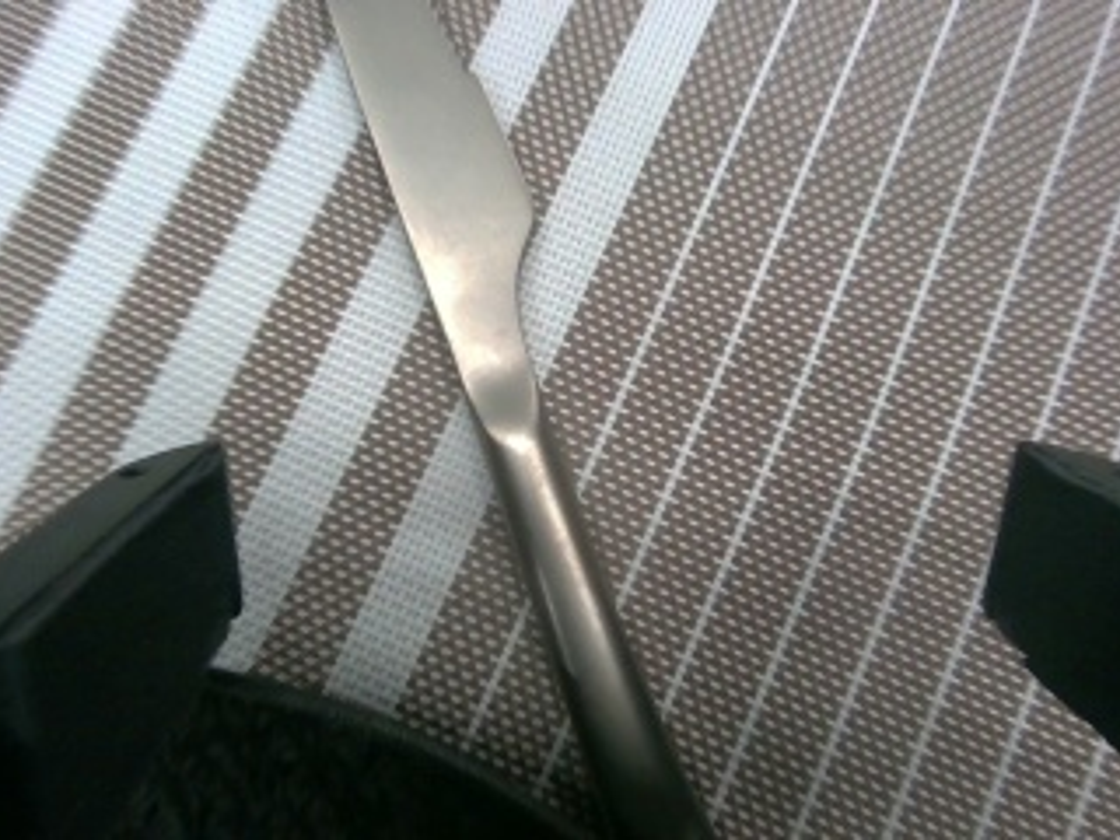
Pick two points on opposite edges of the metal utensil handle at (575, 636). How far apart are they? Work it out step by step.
Actual size ≈ 1.1 cm
Opposite edges: (550, 646), (618, 619)
Size in the image = √((618 - 550)² + (646 - 619)²) = 73 px
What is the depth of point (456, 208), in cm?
12.4
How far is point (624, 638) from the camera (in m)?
0.114
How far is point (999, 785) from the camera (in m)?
0.116
